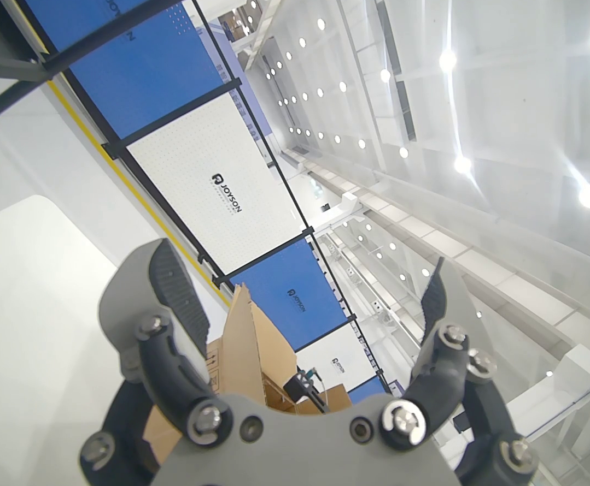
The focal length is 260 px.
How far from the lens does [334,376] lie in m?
3.940

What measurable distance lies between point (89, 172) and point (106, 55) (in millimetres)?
865

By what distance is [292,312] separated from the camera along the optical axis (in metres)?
3.224

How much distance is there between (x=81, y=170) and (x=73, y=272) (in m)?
1.651

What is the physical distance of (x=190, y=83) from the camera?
78.70 inches

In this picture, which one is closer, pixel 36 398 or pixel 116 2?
pixel 36 398

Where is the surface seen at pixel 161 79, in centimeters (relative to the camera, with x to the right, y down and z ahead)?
(-101.0, -122.8, 195.5)

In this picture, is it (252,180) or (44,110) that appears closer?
(44,110)

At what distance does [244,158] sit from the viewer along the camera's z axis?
2344 millimetres

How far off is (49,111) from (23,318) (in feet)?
6.620

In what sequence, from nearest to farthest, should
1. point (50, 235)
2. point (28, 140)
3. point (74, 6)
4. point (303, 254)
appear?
point (50, 235) < point (28, 140) < point (74, 6) < point (303, 254)

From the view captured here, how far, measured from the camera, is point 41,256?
38.1 centimetres

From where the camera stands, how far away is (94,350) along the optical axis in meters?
0.386

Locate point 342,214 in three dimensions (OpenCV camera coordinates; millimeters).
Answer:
(1967, -1175, 10830)

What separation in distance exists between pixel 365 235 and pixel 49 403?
11836 millimetres

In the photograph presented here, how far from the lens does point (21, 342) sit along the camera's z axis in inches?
11.54

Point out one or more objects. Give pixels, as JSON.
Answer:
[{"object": "box", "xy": [255, 339]}]

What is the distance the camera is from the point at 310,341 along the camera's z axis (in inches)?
137.63
